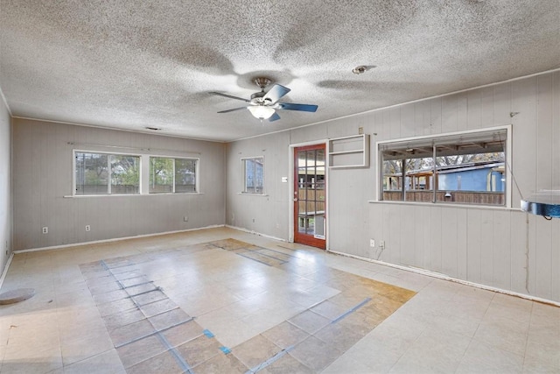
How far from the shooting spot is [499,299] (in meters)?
2.98

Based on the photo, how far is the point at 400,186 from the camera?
4215 millimetres

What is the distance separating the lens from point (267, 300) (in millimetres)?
2994

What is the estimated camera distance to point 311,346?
217 centimetres

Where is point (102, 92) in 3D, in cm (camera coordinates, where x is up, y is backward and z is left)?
(126, -354, 236)

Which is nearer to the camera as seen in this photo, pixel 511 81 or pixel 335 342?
pixel 335 342

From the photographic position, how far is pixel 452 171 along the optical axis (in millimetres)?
3670

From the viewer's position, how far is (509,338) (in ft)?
7.41

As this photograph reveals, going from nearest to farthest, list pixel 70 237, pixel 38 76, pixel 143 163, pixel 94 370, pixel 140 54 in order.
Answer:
1. pixel 94 370
2. pixel 140 54
3. pixel 38 76
4. pixel 70 237
5. pixel 143 163

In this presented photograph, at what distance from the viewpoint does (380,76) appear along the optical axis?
9.89 ft

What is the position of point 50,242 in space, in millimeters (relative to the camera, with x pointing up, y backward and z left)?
(-1087, -5246, 4528)

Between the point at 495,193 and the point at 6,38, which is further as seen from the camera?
the point at 495,193

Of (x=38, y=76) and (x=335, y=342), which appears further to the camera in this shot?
(x=38, y=76)

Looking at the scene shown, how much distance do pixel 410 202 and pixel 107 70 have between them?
427 cm

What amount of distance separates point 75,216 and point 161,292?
3.69 metres

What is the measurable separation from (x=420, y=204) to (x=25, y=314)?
193 inches

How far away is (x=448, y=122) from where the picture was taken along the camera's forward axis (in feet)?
11.8

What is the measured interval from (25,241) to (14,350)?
397 cm

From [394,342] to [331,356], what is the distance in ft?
1.90

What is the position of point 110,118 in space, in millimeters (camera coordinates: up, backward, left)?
(1290, -5031, 3201)

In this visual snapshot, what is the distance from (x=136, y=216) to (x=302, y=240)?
3952mm

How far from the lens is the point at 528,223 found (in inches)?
119

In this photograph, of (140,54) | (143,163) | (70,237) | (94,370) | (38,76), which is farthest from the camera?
(143,163)
